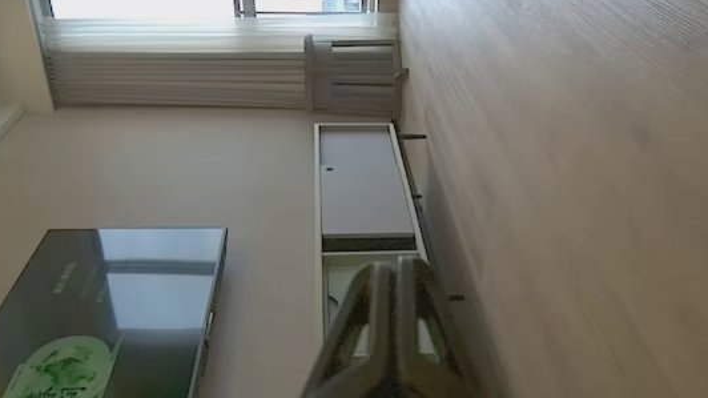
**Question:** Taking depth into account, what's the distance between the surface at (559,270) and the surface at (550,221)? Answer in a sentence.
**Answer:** The distance separating the surface at (559,270) and the surface at (550,221) is roughly 4.3 in.

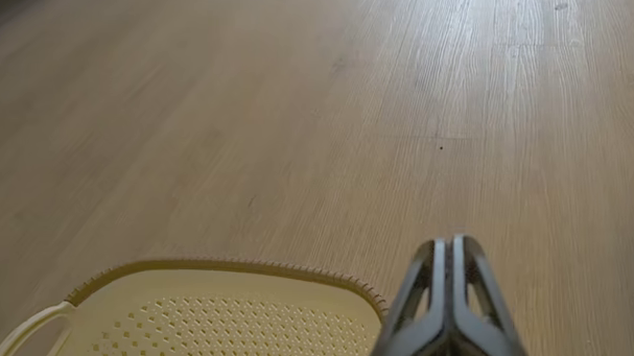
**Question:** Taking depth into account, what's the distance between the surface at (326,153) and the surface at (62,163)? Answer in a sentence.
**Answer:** The distance separating the surface at (326,153) and the surface at (62,163) is roughly 17.0 in.

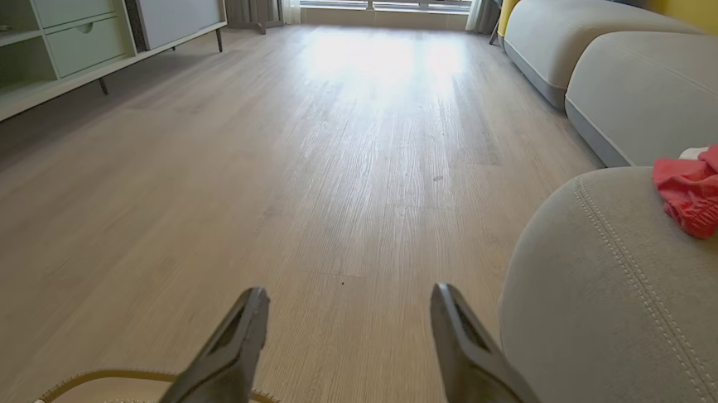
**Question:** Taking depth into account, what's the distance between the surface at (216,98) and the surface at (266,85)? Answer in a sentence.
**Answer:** The distance separating the surface at (216,98) and the surface at (266,85) is roughly 10.6 in.

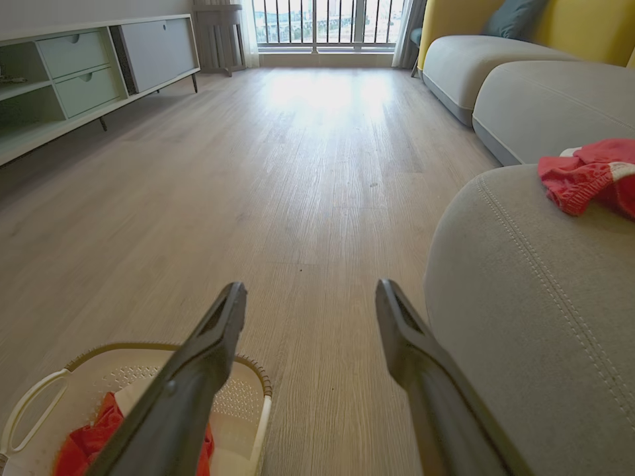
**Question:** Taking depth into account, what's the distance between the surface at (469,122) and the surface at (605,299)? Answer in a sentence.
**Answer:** The distance separating the surface at (469,122) and the surface at (605,299) is roughly 63.0 in.

